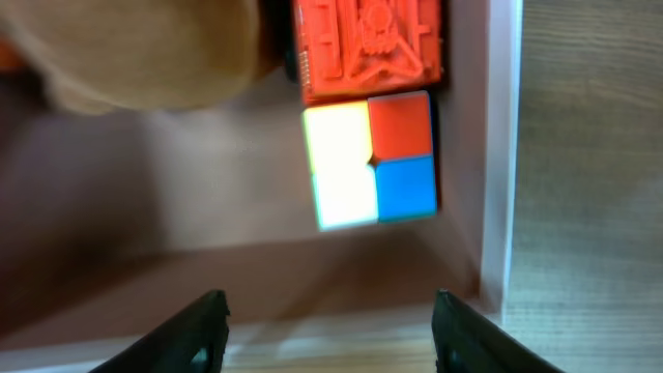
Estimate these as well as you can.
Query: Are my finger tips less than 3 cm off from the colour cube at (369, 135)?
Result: No
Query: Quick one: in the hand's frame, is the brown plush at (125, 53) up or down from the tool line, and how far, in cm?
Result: Up 6.4 cm
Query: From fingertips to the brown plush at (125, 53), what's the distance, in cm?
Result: Roughly 9.5 cm
